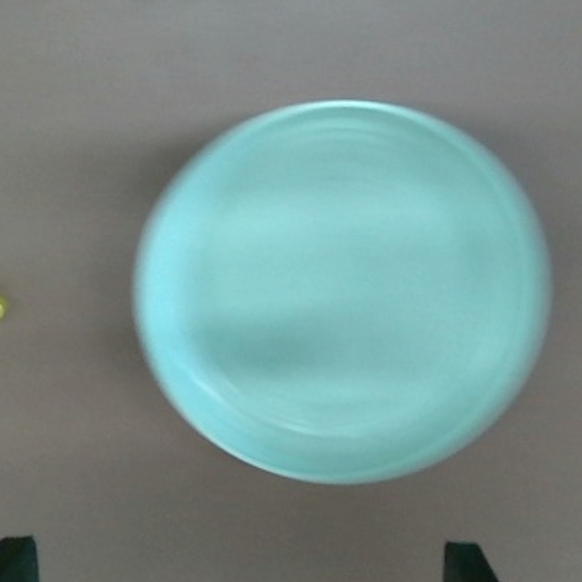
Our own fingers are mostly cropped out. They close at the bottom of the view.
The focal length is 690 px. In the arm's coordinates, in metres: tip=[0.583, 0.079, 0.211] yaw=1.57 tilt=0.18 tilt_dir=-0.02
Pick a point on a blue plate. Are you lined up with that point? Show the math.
Blue plate: at (342, 283)
Spot straight below the gripper: (269, 306)
Gap right in the picture ≈ 0.039 m
Gap up in the picture ≈ 0.012 m
Picture right, in the arm's axes = (cos(yaw), sin(yaw)) = (cos(1.57), sin(1.57)) = (0.001, 1.000)
Picture up, in the arm's axes = (-sin(yaw), cos(yaw)) = (-1.000, 0.001)
Move = gap right × picture right + gap up × picture up = 0.039 × (0.001, 1.000) + 0.012 × (-1.000, 0.001) = (-0.012, 0.039) m
Target = tip + move = (0.583, 0.079) + (-0.012, 0.039) = (0.571, 0.118) m
Distance to move = √((-0.012)² + 0.039²) = 0.041 m
Lined up (within 0.02 m)? 0.041 ≥ 0.02, so no
